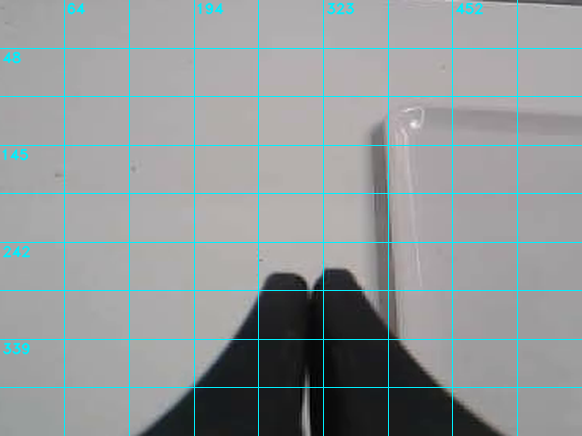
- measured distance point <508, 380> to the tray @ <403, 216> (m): 0.113
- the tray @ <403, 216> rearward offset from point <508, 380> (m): 0.082
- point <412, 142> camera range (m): 0.486
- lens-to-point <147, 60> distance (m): 0.565
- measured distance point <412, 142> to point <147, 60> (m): 0.211
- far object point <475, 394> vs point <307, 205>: point <307, 205>
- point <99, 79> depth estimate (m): 0.539
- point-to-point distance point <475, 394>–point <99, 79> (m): 0.339
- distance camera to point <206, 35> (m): 0.603
